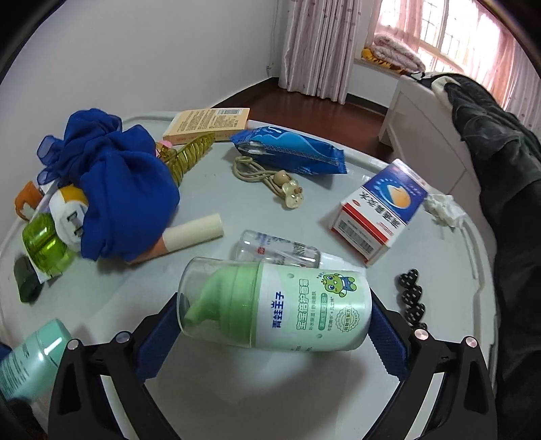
range to the spot at <405, 238>: 6.6 in
depth reading for the spot at <384, 289>: 5.5 in
nearest pick (the spot at <429, 302>, the spot at <367, 357>): the spot at <367, 357>
